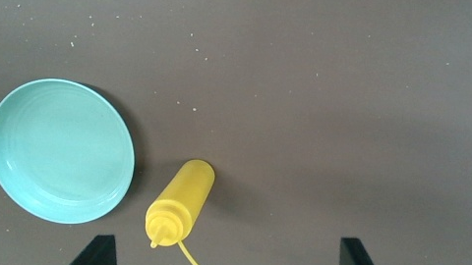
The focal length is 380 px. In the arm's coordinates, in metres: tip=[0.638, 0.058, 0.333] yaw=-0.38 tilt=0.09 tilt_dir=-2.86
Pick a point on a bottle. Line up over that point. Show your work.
Bottle: pixel (180, 203)
Where the gripper would land: (263, 110)
Gap right in the picture: about -0.080 m
Gap up in the picture: about -0.074 m
Picture right, in the arm's axes = (cos(yaw), sin(yaw)) = (cos(-0.38), sin(-0.38)) = (0.929, -0.371)
Picture up, in the arm's axes = (-sin(yaw), cos(yaw)) = (0.371, 0.929)
Move = gap right * picture right + gap up * picture up = -0.080 * (0.929, -0.371) + (-0.074) * (0.371, 0.929) = (-0.102, -0.039) m
Goal = tip + move = (0.638, 0.058) + (-0.102, -0.039) = (0.536, 0.019) m
Length of the move = sqrt((-0.102)^2 + (-0.039)^2) = 0.109 m
Already lined up (within 0.02 m)? 0.109 >= 0.02, so no
